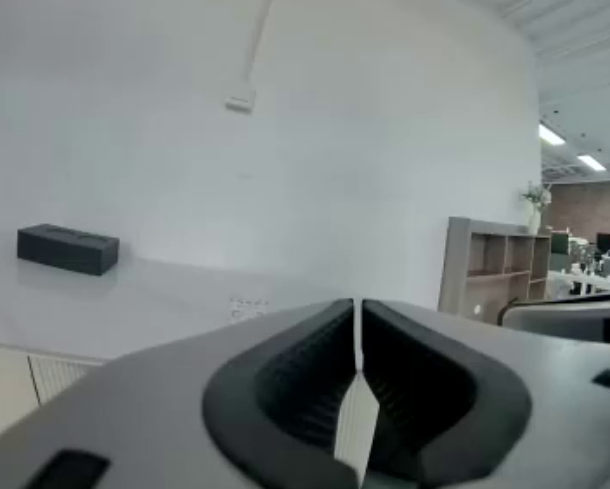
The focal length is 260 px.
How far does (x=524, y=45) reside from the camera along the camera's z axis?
120.2cm

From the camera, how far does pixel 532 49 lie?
124.4 centimetres

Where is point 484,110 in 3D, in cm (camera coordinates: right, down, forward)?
(102.9, -73.9, 113.9)

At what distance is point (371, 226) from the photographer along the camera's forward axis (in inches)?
40.84

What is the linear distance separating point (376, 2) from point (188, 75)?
3.067 feet

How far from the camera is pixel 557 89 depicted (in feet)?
5.49

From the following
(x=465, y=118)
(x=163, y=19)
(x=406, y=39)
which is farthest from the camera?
(x=465, y=118)

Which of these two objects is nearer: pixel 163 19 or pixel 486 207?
pixel 163 19

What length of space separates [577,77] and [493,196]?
6.807ft

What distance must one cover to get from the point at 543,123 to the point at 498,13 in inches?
77.91

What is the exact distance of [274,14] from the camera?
77.1 cm

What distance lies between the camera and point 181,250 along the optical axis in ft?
2.83

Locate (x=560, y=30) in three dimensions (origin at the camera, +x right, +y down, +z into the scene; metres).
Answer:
(1.994, -1.585, 0.975)

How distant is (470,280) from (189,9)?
1659mm

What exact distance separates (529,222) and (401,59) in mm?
1333

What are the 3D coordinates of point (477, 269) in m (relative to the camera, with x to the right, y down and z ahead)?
(0.911, 0.180, 1.251)

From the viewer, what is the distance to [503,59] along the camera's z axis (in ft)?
3.75

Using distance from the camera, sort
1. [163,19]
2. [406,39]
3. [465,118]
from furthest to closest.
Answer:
[465,118] > [406,39] > [163,19]

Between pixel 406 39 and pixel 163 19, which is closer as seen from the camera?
pixel 163 19

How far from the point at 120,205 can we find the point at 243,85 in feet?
1.83

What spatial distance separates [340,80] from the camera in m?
0.89

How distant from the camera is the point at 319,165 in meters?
0.94

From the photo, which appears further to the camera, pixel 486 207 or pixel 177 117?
pixel 486 207
